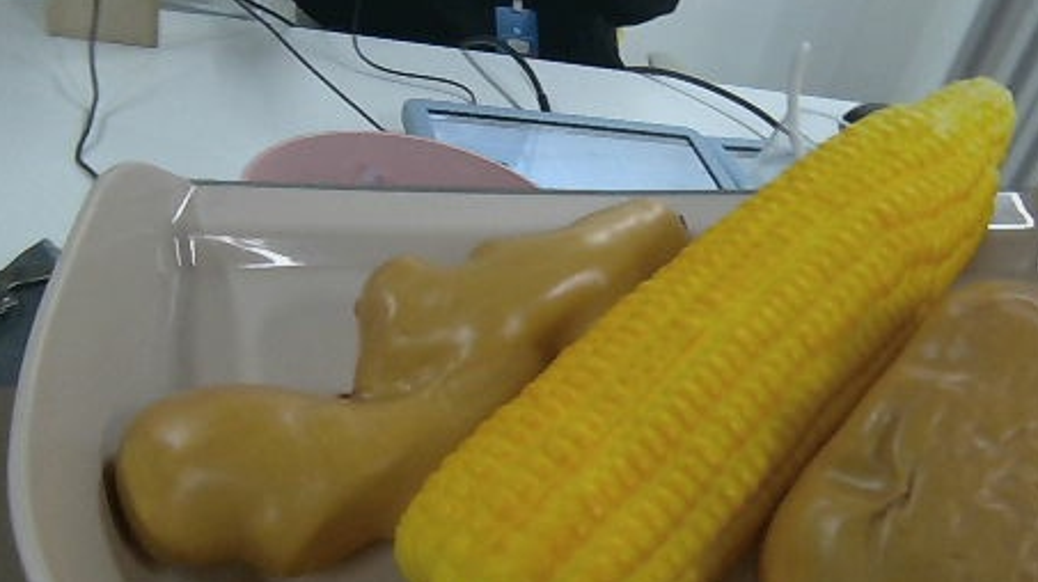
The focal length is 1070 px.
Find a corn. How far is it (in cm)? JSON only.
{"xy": [567, 535], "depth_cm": 14.4}
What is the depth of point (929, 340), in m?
0.169
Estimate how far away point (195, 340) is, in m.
0.229
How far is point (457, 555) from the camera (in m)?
0.143
